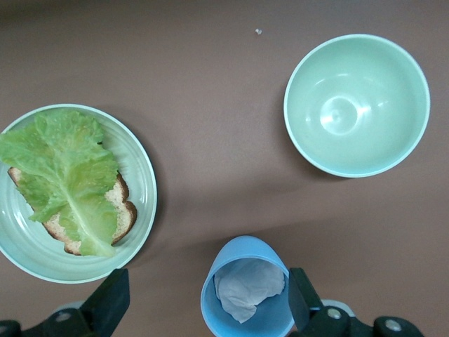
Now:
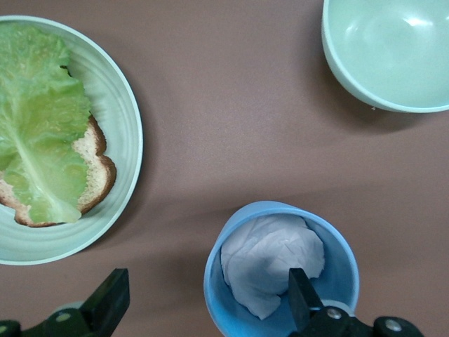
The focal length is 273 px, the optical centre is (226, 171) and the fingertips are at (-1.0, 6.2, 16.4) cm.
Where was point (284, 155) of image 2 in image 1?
[261, 198]
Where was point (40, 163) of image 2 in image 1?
[84, 211]
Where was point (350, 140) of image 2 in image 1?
[310, 186]
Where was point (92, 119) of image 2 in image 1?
[119, 175]
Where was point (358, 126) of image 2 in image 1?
[317, 175]
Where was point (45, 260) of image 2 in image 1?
[87, 280]
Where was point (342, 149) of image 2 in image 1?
[304, 192]
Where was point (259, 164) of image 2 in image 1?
[243, 205]
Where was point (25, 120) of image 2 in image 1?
[72, 180]
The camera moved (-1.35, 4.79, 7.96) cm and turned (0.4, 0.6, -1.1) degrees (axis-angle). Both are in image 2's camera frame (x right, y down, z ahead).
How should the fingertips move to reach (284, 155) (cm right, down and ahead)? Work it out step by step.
In image 1: (261, 198)
Lens distortion: small
Without the rotation = (261, 198) rotated by (-0.4, -0.6, 1.1) degrees = (258, 201)
Disparity in y = 201 - 155 = 46 px
Pixels from centre = 201 - 171 = 30 px
Depth = (focal length * move down - pixels from centre * move ahead) / disparity = (273 * 4.79 - 30 * 7.96) / 46 = (1307.67 - 238.8) / 46 = 1068.87 / 46 = 23.2 cm
Right of the camera = (x - centre x) * depth / focal length = (284 - 226) * 23.2 / 273 = 4.9 cm
Down from the camera = (y - centre y) * depth / focal length = (155 - 171) * 23.2 / 273 = -1.4 cm
From the fingertips = (right, down, depth) - fingertips = (4.9, -1.4, 23.2) - (-1.0, 6.2, 16.4) = (5.9, -7.6, 6.8) cm
If I closed now, would that point be between the fingertips? no
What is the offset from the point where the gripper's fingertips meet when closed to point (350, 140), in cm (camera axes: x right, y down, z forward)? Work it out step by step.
In image 1: (310, 186)
Lens distortion: small
Without the rotation = (310, 186) rotated by (-0.4, -0.6, 1.1) degrees = (307, 189)
Disparity in y = 189 - 140 = 49 px
Pixels from centre = 189 - 171 = 18 px
Depth = (focal length * move down - pixels from centre * move ahead) / disparity = (273 * 4.79 - 18 * 7.96) / 49 = (1307.67 - 143.28) / 49 = 1164.39 / 49 = 23.8 cm
Right of the camera = (x - centre x) * depth / focal length = (350 - 226) * 23.8 / 273 = 10.8 cm
Down from the camera = (y - centre y) * depth / focal length = (140 - 171) * 23.8 / 273 = -2.7 cm
From the fingertips = (right, down, depth) - fingertips = (10.8, -2.7, 23.8) - (-1.0, 6.2, 16.4) = (11.8, -8.9, 7.4) cm
If I closed now, would that point be between the fingertips? no
